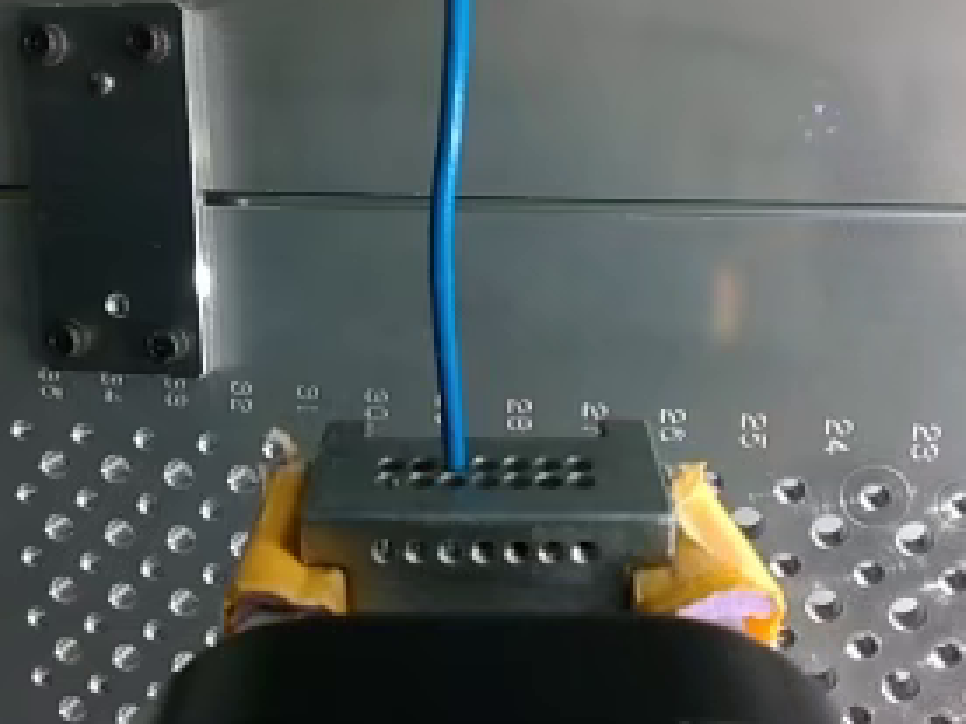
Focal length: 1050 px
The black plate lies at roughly 288 mm from the camera.
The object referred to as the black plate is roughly 98 mm long.
